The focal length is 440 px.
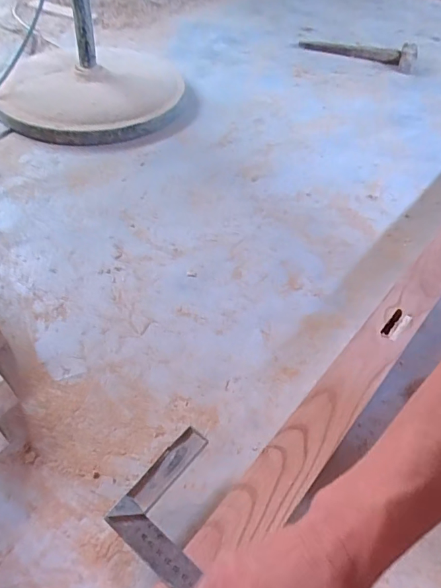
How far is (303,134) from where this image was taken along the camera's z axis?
3.289 ft

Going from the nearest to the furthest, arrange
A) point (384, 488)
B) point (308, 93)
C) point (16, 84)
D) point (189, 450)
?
point (384, 488) < point (189, 450) < point (16, 84) < point (308, 93)

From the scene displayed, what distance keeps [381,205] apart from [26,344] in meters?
0.664

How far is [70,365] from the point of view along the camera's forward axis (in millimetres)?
562

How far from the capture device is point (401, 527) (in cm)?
25.9

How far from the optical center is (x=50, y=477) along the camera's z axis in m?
0.466

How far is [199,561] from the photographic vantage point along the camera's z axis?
1.260 feet

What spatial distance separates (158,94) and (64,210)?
1.329 feet

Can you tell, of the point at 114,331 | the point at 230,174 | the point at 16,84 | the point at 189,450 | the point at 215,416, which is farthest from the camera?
the point at 16,84

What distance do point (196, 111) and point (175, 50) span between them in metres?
0.366

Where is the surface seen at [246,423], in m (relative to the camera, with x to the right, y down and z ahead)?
(0.031, 0.157, 0.524)

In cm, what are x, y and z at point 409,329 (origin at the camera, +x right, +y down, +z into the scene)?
(25.1, 4.8, 58.3)

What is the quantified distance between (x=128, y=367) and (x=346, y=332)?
0.312 metres

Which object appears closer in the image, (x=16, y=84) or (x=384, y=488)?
(x=384, y=488)

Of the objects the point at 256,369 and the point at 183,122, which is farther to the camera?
the point at 183,122

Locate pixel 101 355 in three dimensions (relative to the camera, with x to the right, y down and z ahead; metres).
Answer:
(-0.158, 0.083, 0.575)

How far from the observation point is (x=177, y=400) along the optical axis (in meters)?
0.537

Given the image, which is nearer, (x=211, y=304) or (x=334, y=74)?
(x=211, y=304)

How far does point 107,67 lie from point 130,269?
1.938 ft

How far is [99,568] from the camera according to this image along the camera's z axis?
0.413 meters

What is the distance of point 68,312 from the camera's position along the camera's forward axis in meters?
0.621

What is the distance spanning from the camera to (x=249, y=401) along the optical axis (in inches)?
21.44

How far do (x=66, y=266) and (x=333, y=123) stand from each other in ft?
2.334
